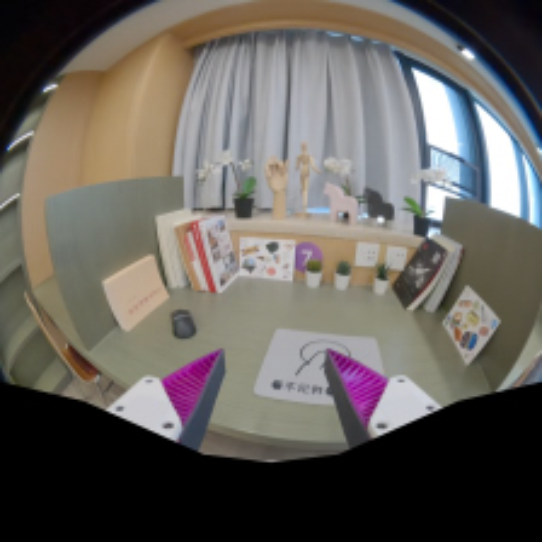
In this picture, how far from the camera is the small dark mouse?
Depth: 47.5 centimetres.

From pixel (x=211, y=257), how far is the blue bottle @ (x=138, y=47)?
I don't see the blue bottle anywhere in the frame.

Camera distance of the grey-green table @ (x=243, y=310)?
About 59.0 centimetres from the camera.

